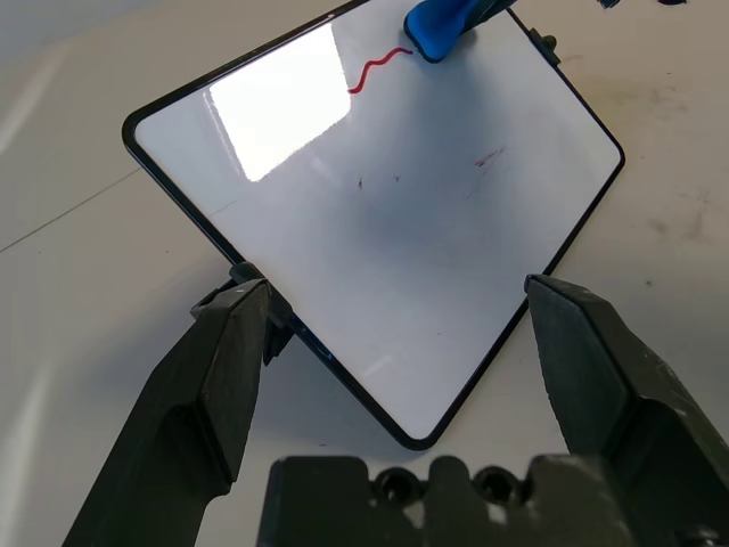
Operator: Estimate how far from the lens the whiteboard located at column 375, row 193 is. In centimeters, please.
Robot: I'd say 24.3 centimeters.
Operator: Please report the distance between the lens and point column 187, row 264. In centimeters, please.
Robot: That's 29.3 centimeters.
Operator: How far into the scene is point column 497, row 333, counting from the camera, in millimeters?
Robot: 250 millimeters.
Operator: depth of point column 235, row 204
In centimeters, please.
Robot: Roughly 20.7 centimeters.
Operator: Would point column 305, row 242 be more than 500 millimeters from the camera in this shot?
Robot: no
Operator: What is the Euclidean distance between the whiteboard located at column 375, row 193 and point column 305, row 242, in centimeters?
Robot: Looks like 5.1 centimeters.
